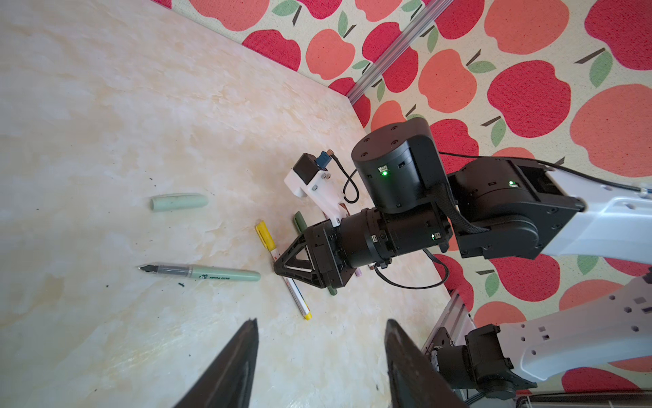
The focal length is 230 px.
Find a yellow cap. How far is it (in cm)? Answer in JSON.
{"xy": [261, 228], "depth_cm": 32.1}
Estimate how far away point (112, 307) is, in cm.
19.5
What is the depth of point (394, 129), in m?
0.21
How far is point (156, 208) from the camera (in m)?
0.25
